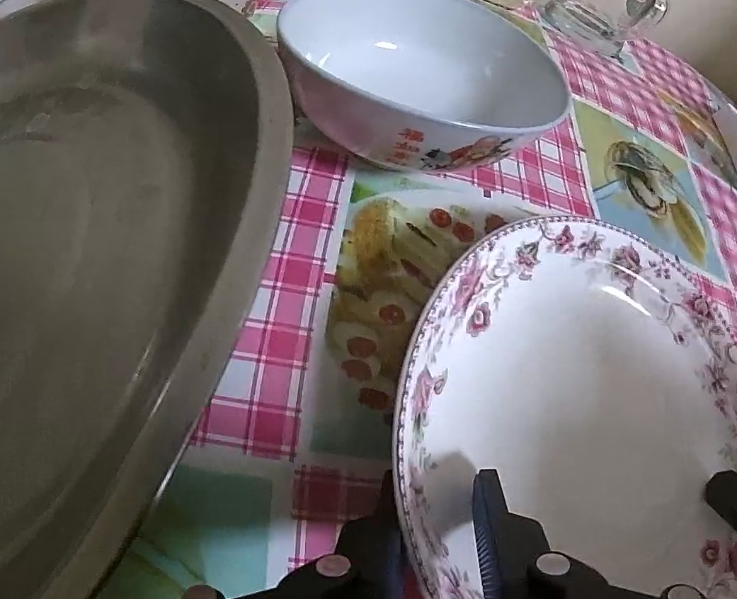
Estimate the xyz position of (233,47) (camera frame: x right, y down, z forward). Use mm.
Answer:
(-42, -75, 109)

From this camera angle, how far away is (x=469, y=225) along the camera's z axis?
17.2 cm

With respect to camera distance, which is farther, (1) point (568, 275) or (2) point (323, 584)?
(1) point (568, 275)

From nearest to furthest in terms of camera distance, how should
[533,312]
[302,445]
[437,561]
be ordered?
[437,561]
[302,445]
[533,312]

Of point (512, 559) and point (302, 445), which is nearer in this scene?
point (512, 559)

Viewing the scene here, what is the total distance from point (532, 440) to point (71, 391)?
139 mm

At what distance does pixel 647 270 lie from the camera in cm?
15.7

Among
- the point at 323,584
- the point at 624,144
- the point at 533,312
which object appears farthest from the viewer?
the point at 624,144

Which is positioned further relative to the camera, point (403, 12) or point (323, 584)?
point (403, 12)

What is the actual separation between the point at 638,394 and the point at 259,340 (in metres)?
0.147

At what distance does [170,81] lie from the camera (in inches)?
4.94

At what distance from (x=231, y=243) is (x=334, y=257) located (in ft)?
0.249

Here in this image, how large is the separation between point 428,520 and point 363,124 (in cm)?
11.8

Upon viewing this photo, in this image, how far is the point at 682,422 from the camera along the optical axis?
147 millimetres

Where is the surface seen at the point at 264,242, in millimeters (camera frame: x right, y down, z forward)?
(-20, -11, 80)

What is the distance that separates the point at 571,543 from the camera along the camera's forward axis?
116 mm

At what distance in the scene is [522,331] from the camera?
14.7 cm

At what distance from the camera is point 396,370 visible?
0.138m

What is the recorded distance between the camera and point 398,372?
13.8 centimetres

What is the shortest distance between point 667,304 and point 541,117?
9.7cm

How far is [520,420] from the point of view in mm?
134

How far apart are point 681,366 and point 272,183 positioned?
18.0 centimetres

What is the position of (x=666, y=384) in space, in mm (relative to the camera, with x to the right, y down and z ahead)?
(128, 33, 153)
